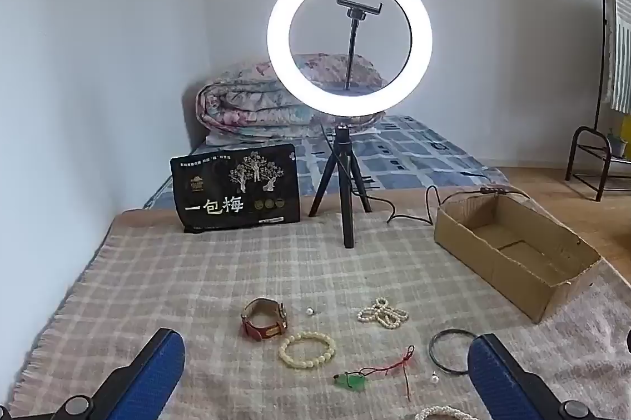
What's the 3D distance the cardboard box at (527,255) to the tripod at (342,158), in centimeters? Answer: 36.4cm
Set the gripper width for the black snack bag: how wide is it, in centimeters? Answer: 14.4cm
